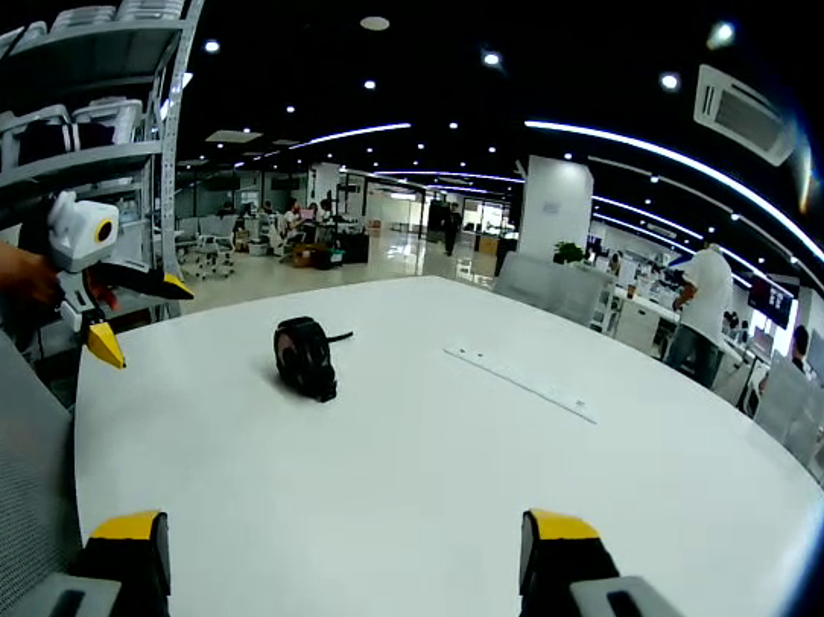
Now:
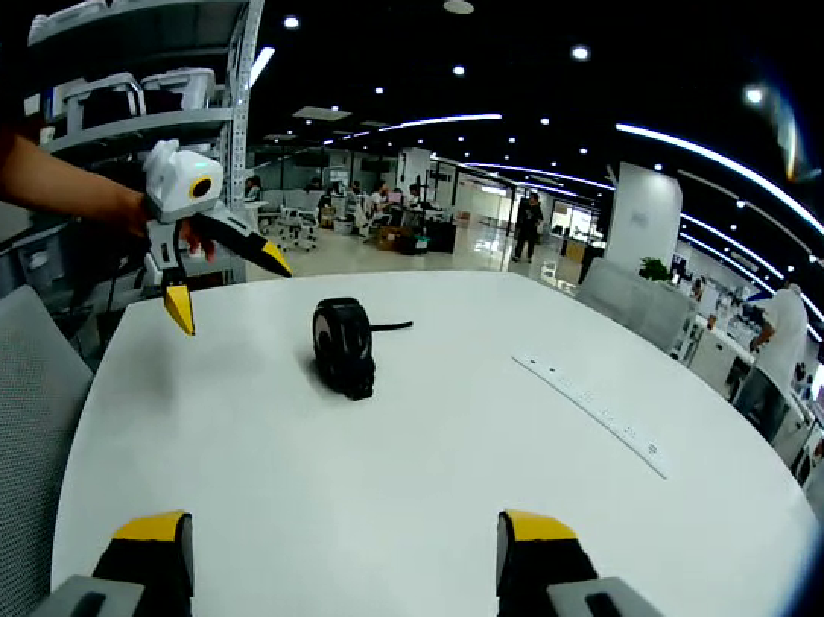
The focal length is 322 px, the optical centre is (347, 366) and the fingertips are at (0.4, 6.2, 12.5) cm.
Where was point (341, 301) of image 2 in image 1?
[299, 320]
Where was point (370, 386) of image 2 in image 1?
[334, 391]
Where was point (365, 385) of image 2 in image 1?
[330, 390]
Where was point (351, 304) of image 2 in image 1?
[309, 322]
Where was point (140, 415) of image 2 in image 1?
[119, 440]
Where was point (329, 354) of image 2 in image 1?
[294, 367]
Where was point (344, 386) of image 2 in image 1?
[312, 393]
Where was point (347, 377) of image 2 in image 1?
[314, 385]
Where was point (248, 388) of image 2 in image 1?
[225, 405]
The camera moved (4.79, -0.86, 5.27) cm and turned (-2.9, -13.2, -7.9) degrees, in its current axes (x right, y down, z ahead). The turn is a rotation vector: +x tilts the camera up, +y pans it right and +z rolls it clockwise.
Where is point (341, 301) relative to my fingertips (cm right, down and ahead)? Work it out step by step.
Match in image 1: (299, 320)
Lens distortion: small
Corrected for the turn = (299, 320) rotated by (2.9, 13.2, 7.9) degrees = (381, 302)
Disparity in x = 381 − 341 = 40 px
Pixels from centre = 381 − 347 = 34 px
Depth = (focal length × move right − pixels from centre × move ahead) ÷ disparity = (322 × 4.79 − 34 × 5.27) ÷ 40 = (1542.38 − 179.18) ÷ 40 = 1363.2 ÷ 40 = 34.1 cm
Right of the camera = (x − centre x) × depth ÷ focal length = (341 − 347) × 34.1 ÷ 322 = -0.6 cm
Down from the camera = (y − centre y) × depth ÷ focal length = (301 − 366) × 34.1 ÷ 322 = -6.9 cm
Offset = (right, down, depth) − fingertips = (-0.6, -6.9, 34.1) − (0.4, 6.2, 12.5) = (-1.0, -13.1, 21.6) cm
Between the fingers? no
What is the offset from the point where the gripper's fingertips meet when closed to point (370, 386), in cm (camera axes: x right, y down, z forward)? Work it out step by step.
Match in image 1: (334, 391)
Lens distortion: small
Corrected for the turn = (334, 391) rotated by (2.9, 13.2, 7.9) degrees = (406, 378)
Disparity in x = 406 − 370 = 36 px
Pixels from centre = 406 − 347 = 59 px
Depth = (focal length × move right − pixels from centre × move ahead) ÷ disparity = (322 × 4.79 − 59 × 5.27) ÷ 36 = (1542.38 − 310.93) ÷ 36 = 1231.45 ÷ 36 = 34.2 cm
Right of the camera = (x − centre x) × depth ÷ focal length = (370 − 347) × 34.2 ÷ 322 = 2.4 cm
Down from the camera = (y − centre y) × depth ÷ focal length = (386 − 366) × 34.2 ÷ 322 = 2.1 cm
Offset = (right, down, depth) − fingertips = (2.4, 2.1, 34.2) − (0.4, 6.2, 12.5) = (2.0, -4.1, 21.7) cm
Between the fingers? no
